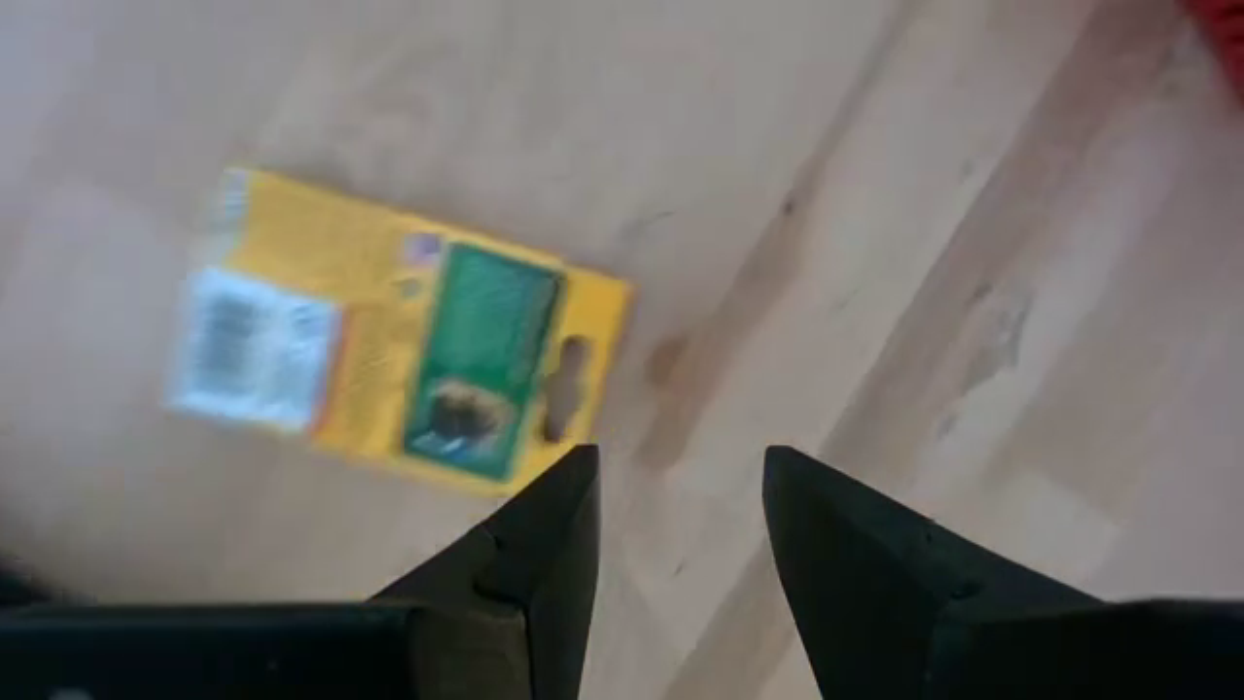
What's the span of the yellow packet along its longest direction?
1: 3 in 2: 5 in
Answer: 2
Before the grasp: does the yellow packet fit within a 2 in grip aperture?
1: No 2: Yes
Answer: 1
For the log: distance between the tabletop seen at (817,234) and the yellow packet seen at (399,337)?
1: 3 in 2: 2 in 3: 5 in 4: 8 in
Answer: 3
Camera-to-yellow packet range?
1: 29 in 2: 14 in 3: 7 in
Answer: 3
